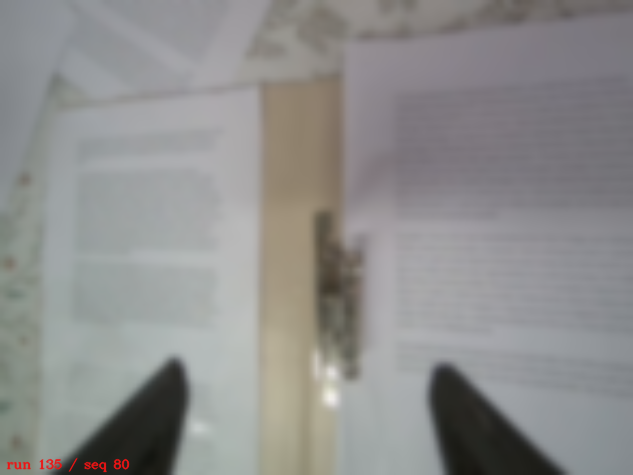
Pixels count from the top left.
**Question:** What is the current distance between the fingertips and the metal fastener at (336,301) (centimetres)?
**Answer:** 11.0 cm.

